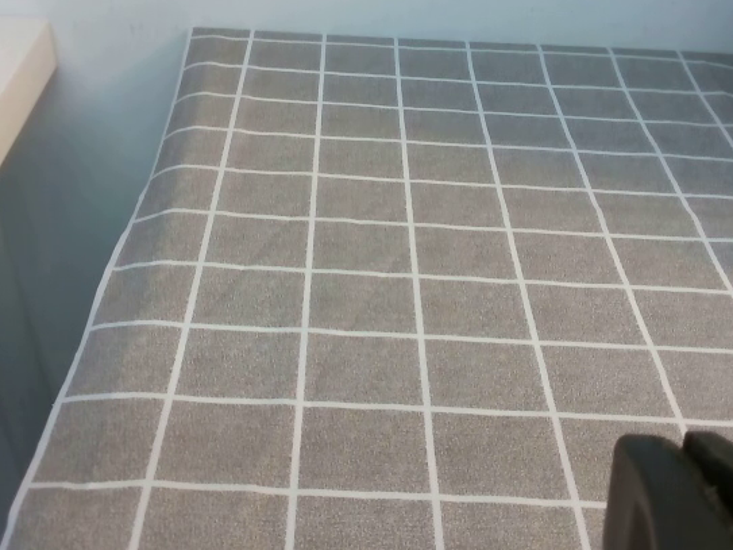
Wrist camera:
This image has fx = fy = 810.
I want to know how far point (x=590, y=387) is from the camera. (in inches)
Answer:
13.3 in
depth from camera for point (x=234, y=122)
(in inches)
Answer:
19.3 in
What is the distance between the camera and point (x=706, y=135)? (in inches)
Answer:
20.3 in
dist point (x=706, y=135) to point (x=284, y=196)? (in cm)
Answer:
27.2 cm
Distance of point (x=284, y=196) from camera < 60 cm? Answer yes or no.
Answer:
yes
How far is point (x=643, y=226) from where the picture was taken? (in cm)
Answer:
43.4 cm
